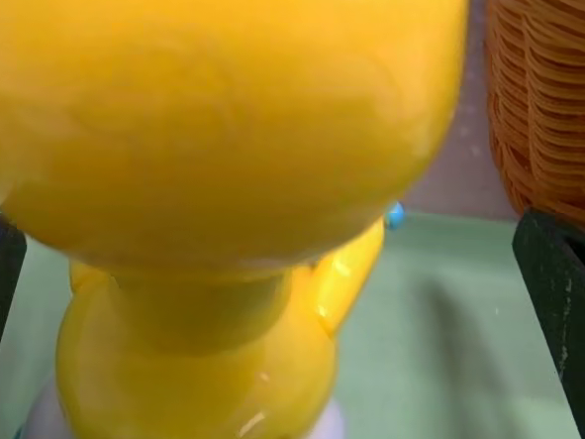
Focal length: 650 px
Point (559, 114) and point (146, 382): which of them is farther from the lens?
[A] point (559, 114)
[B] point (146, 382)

A

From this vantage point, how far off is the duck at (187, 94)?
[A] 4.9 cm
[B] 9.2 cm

A

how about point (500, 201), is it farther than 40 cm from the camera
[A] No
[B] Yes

A

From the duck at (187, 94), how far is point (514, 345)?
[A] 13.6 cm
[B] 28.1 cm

A

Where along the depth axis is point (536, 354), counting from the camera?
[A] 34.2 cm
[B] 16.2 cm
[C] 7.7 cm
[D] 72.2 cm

B

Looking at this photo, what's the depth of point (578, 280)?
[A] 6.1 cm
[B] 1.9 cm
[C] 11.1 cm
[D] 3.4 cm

C

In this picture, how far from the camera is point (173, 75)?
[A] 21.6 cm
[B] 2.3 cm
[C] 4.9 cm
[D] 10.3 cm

C

